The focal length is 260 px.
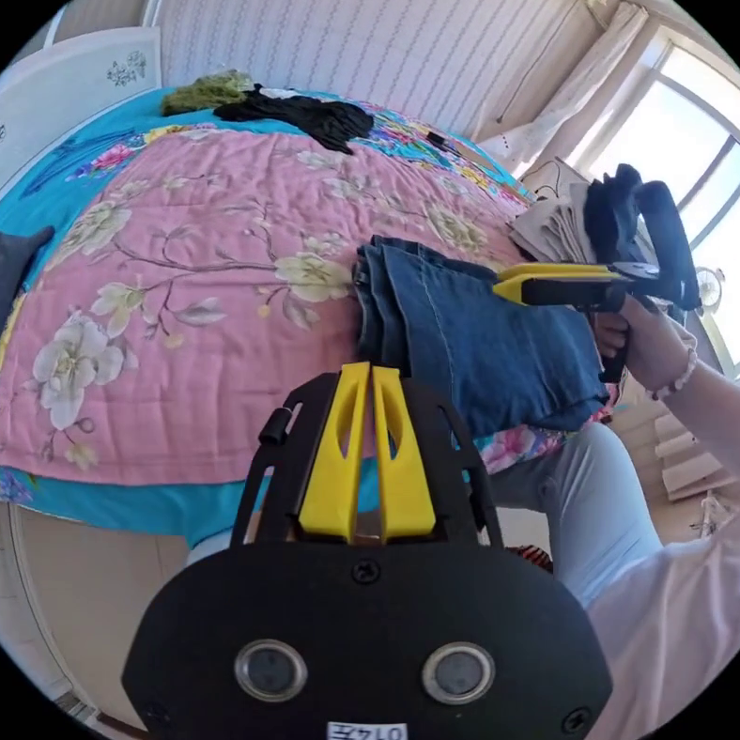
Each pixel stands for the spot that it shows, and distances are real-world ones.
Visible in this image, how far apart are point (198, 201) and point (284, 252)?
0.224 meters

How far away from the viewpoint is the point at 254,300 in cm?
30.2

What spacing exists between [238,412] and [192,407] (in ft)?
0.166

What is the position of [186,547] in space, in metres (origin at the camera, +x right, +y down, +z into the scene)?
(-0.210, 0.202, 0.219)

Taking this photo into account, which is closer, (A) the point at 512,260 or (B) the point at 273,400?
(B) the point at 273,400

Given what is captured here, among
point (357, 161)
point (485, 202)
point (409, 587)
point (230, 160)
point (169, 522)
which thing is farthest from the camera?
point (485, 202)

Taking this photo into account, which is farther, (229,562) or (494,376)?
(494,376)

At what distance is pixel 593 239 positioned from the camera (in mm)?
477

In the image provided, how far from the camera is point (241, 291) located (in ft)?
0.983

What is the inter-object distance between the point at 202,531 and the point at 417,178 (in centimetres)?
92.8

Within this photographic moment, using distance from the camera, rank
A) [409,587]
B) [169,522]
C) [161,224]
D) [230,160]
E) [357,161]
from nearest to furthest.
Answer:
1. [409,587]
2. [169,522]
3. [161,224]
4. [230,160]
5. [357,161]

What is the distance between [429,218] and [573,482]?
0.687m

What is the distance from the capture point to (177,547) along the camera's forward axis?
215mm

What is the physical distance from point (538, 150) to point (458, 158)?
1.275m

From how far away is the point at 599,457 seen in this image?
0.408 meters

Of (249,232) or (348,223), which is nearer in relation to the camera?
(249,232)

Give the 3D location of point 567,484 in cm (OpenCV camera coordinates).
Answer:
(41.0, 24.0, 42.8)

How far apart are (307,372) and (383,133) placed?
4.038ft

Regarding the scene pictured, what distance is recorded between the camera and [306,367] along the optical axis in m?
0.293

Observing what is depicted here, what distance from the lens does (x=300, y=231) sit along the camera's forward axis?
1.255 ft

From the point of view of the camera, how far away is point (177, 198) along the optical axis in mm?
346

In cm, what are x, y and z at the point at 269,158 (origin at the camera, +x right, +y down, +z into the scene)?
(-24.6, -50.9, 49.0)

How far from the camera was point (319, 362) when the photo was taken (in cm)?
30.2
